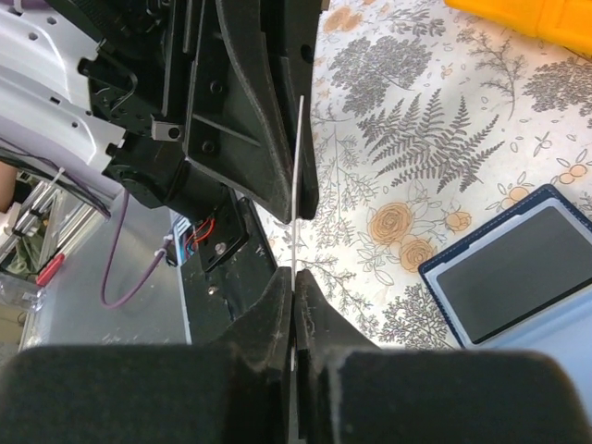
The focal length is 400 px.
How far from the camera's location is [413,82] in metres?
0.399

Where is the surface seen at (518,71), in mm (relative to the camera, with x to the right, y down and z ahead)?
(182, -123, 325)

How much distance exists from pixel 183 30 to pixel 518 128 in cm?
24.8

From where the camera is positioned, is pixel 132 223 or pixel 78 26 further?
pixel 132 223

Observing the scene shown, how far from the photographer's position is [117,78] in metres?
0.295

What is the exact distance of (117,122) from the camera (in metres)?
0.332

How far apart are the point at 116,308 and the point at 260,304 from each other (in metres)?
0.556

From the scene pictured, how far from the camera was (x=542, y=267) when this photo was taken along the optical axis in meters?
0.235

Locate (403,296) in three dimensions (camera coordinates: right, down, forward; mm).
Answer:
(80, 56, 298)

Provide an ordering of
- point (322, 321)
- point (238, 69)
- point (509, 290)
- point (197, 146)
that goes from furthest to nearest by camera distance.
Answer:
1. point (509, 290)
2. point (197, 146)
3. point (238, 69)
4. point (322, 321)

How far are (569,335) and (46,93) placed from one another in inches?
17.34

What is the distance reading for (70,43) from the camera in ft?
0.940

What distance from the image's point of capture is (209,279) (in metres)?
0.460

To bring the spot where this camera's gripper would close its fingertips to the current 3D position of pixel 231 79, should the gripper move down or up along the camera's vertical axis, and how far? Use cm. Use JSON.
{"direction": "up", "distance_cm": 8.9}

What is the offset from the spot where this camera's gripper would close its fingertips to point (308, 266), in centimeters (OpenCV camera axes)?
(1.2, 2.2, 22.6)

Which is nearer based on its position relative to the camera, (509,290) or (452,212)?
(509,290)

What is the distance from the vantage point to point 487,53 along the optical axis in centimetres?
35.5

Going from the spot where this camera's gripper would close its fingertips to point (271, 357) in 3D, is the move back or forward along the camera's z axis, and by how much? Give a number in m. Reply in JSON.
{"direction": "back", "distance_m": 0.111}

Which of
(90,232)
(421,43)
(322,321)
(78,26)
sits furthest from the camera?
(90,232)

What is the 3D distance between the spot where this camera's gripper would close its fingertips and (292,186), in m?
0.036

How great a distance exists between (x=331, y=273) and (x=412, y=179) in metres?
0.107

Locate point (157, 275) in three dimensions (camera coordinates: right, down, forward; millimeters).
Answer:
(-190, 73, 547)

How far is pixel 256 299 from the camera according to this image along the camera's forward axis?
0.400 meters

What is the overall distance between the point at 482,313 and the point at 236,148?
0.587 feet

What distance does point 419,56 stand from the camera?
0.411 meters

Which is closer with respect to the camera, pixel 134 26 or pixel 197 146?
pixel 197 146

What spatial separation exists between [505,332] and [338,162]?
0.780ft
